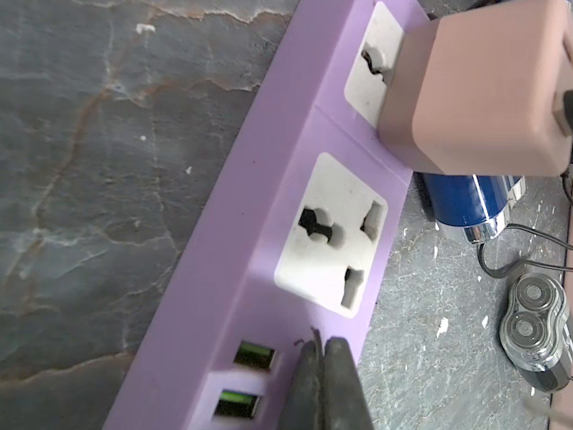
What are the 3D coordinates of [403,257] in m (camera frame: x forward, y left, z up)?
(0.179, -0.055, -0.018)

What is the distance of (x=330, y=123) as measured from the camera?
0.325ft

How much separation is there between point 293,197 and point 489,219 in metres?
0.111

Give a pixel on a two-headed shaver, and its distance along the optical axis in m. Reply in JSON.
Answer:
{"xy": [533, 325], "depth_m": 0.233}

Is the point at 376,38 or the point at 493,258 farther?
the point at 493,258

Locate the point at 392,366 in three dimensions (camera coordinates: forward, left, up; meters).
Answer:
(0.181, -0.049, -0.062)

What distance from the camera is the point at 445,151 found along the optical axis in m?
0.095

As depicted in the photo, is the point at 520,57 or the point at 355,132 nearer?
the point at 520,57

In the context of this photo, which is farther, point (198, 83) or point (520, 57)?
point (198, 83)

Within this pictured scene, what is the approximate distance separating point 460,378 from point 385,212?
15.4 cm

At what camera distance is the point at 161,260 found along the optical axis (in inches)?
4.31

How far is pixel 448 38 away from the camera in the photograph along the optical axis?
9.7 cm

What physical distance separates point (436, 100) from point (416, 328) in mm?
126

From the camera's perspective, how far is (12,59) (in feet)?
0.274

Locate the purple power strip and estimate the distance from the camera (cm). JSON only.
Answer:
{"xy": [252, 224], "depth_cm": 9.4}

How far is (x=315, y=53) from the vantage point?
103mm

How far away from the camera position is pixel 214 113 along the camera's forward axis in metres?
0.112

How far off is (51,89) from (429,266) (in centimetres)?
17.1

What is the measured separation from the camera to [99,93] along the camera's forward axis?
0.094 metres
